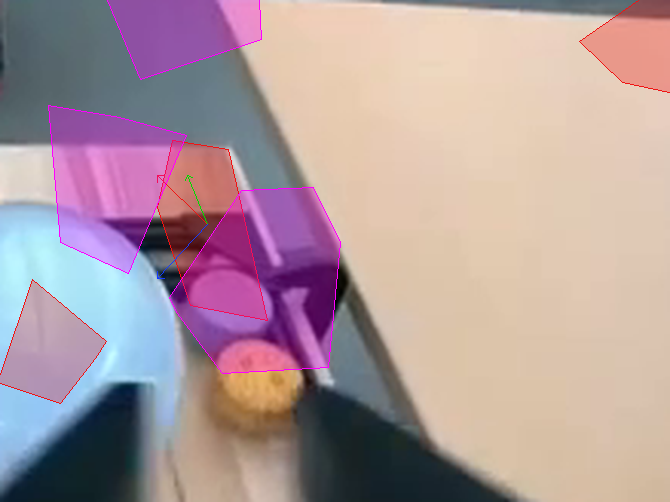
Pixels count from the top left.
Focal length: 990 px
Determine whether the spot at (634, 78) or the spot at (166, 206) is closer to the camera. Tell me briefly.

The spot at (166, 206) is nearer the lens.

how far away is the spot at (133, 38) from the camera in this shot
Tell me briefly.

Somewhere near 2503 mm.

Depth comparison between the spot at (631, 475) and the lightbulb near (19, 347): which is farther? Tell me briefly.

I'd go with the spot at (631, 475).

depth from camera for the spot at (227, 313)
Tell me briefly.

About 714 mm.

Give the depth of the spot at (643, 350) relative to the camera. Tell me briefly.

I'd say 865 mm.

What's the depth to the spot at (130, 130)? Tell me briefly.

Approximately 2235 mm.

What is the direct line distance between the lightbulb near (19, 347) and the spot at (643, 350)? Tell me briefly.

The distance is about 774 mm.

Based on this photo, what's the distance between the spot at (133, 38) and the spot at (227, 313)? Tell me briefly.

The distance is about 1936 mm.

